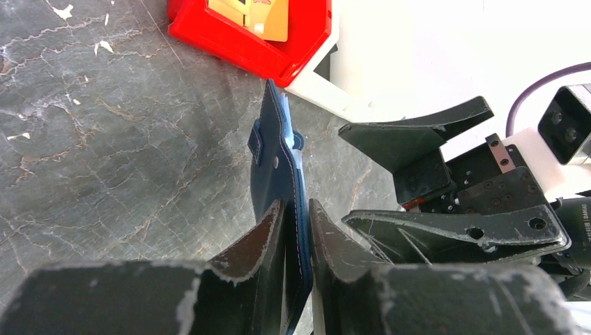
Query: Estimate how far from the lens pixel 60,83 is.
Result: Approximately 17.1 cm
Query: What's the depth to pixel 58,228?
Result: Approximately 16.8 cm
Query: Between pixel 326,76 and pixel 301,243, which is nearer the lens?
Result: Pixel 301,243
